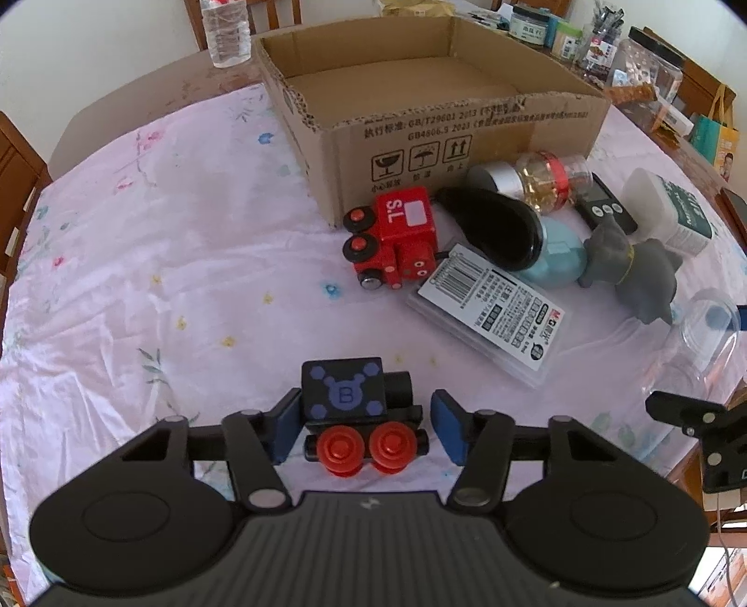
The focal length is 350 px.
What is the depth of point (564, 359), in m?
0.17
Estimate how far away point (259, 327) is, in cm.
18.4
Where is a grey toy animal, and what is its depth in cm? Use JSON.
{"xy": [642, 271], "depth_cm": 16.3}
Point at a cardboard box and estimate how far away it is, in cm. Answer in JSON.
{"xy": [382, 104], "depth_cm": 27.6}
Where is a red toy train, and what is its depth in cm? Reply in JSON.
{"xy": [392, 247], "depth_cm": 17.5}
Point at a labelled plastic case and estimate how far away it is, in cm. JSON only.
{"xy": [499, 314], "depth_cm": 17.7}
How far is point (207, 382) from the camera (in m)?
0.17
